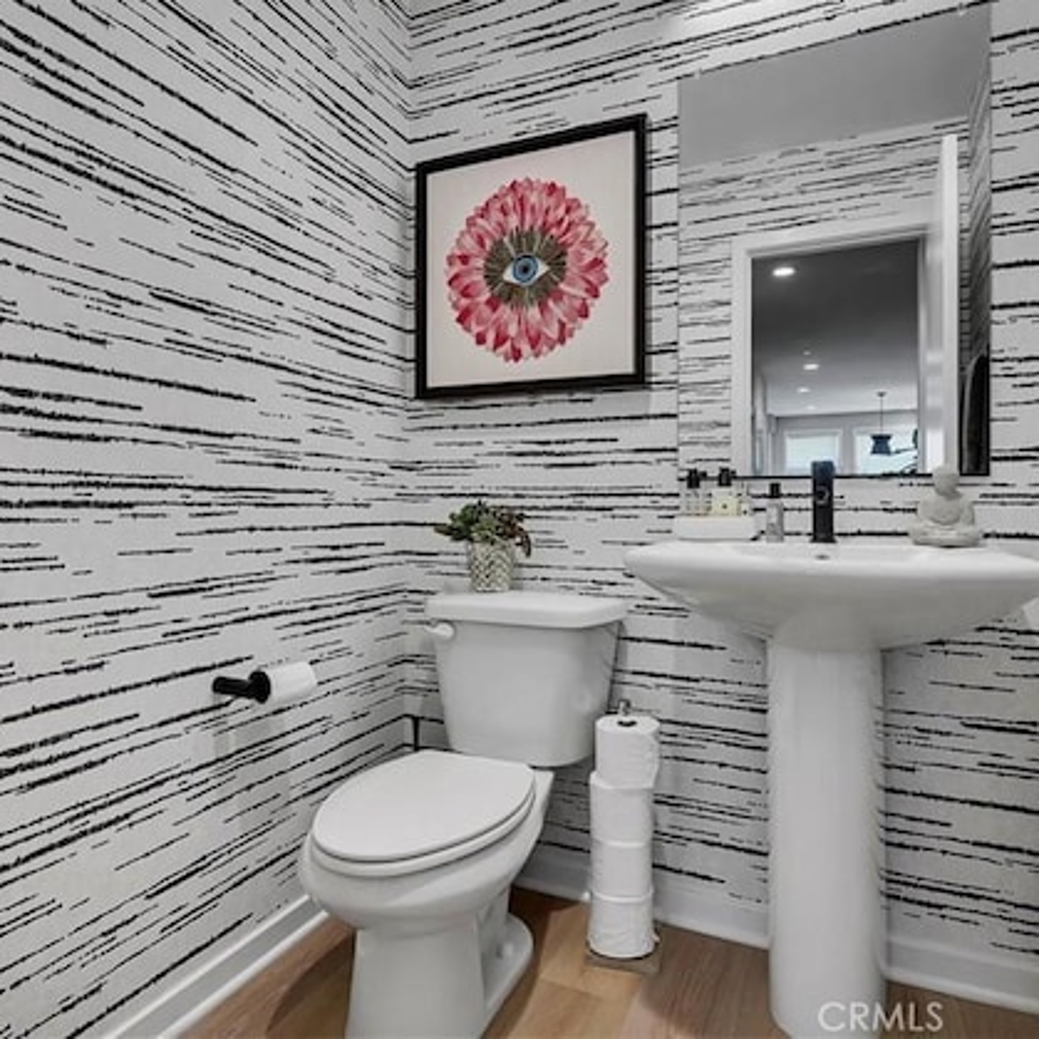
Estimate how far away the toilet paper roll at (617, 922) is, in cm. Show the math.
Endpoints: (586, 936), (657, 936)
True span: about 14.8 cm
Apparent span = 657 - 586 = 71 px
Focal length: about 750 px
Distance from the camera = focal length * true span / apparent span = 750 * 14.8 / 71 = 156.3 cm
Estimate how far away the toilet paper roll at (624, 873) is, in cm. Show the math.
Endpoints: (590, 870), (652, 870)
True span: about 13.0 cm
Apparent span = 652 - 590 = 62 px
Distance from the camera = focal length * true span / apparent span = 750 * 13.0 / 62 = 157.3 cm
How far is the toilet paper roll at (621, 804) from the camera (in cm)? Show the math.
Endpoints: (602, 775), (602, 841)
True span: about 13.9 cm
Apparent span = 841 - 775 = 66 px
Distance from the camera = focal length * true span / apparent span = 750 * 13.9 / 66 = 158.0 cm
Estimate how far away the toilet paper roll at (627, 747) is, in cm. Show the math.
Endpoints: (630, 714), (631, 787)
True span: about 15.3 cm
Apparent span = sqrt((631 - 630)^2 + (787 - 714)^2) = 73 px
Distance from the camera = focal length * true span / apparent span = 750 * 15.3 / 73 = 157.2 cm
